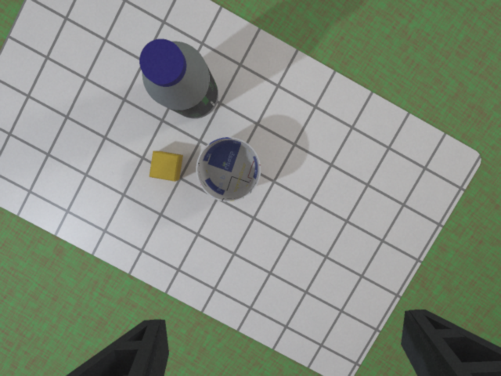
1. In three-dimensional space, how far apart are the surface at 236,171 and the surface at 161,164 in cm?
Around 8cm.
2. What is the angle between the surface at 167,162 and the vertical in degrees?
Around 90 degrees.
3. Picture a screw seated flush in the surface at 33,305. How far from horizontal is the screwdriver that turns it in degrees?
Around 90 degrees.
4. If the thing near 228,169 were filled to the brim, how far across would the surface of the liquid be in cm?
Around 6cm.
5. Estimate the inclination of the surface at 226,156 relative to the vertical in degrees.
Around 90 degrees.
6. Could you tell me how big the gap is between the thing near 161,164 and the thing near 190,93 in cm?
Around 4cm.
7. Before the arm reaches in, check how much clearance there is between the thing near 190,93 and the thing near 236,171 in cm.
Around 3cm.
